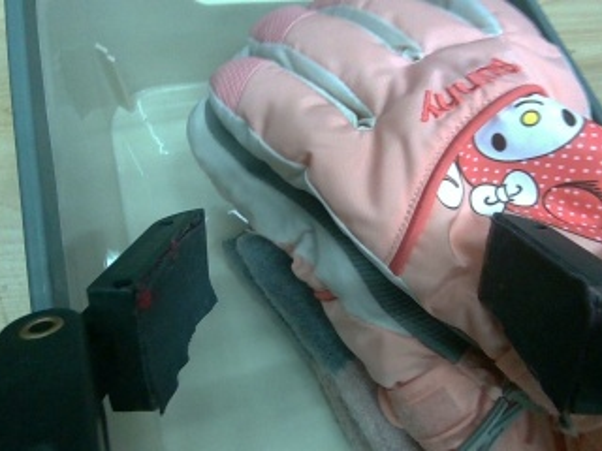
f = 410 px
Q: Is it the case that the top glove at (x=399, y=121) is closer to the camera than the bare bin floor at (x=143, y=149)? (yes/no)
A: yes
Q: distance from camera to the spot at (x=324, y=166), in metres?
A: about 0.109 metres
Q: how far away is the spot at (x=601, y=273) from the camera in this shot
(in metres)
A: about 0.066 metres
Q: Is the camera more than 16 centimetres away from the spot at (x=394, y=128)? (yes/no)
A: no
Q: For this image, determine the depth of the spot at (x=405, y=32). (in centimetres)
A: about 12.1 centimetres
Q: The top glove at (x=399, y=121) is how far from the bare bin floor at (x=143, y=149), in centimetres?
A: about 14.4 centimetres
